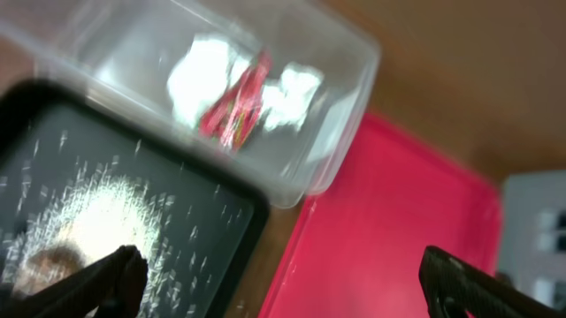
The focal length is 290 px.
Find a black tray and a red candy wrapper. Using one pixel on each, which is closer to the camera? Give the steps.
Black tray: at (57, 136), depth ≈ 29.1 cm
Red candy wrapper: at (228, 120), depth ≈ 32.7 cm
Depths: 29.1 < 32.7
Closer to the camera: black tray
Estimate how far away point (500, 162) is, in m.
0.48
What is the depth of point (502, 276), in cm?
41.5
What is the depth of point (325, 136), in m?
0.33
